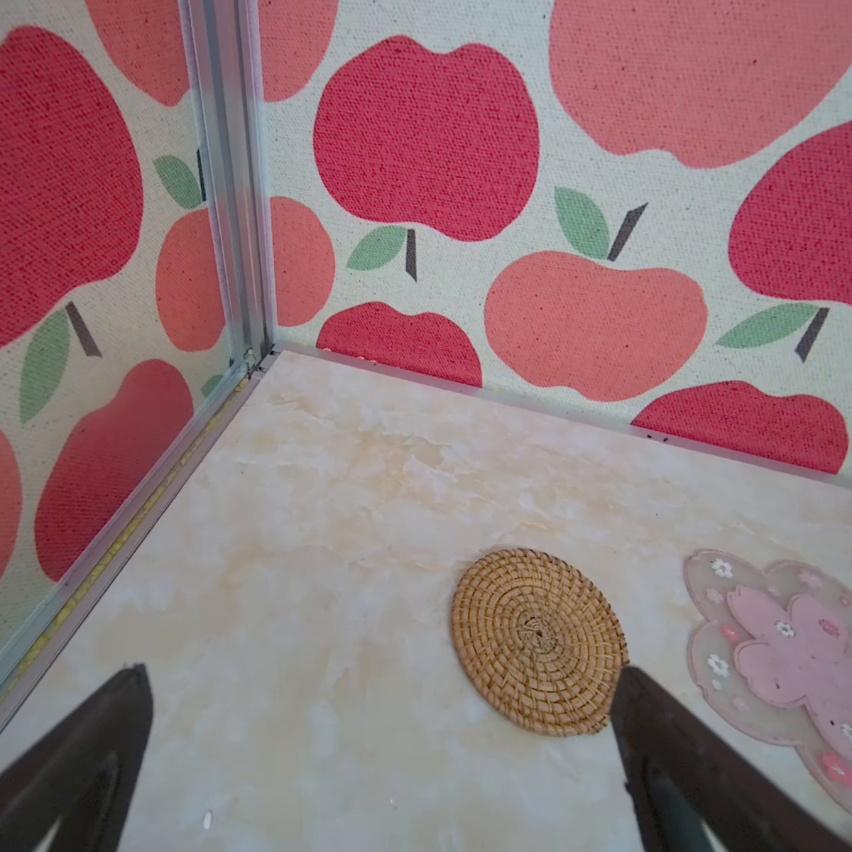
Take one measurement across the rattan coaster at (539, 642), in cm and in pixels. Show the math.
Physical span ~ 10.7 cm
Opposite edges: (510, 721), (564, 561)
Apparent span = sqrt((564 - 510)**2 + (721 - 561)**2) = 169 px
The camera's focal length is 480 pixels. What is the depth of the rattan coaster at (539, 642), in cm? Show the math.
Depth = focal length * physical span / apparent span = 480 * 10.7 / 169 = 30.4 cm
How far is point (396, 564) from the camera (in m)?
0.326
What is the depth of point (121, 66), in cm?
30.5
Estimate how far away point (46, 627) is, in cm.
32.4
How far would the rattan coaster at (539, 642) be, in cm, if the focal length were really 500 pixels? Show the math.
Depth = focal length * physical span / apparent span = 500 * 10.7 / 169 = 31.7 cm
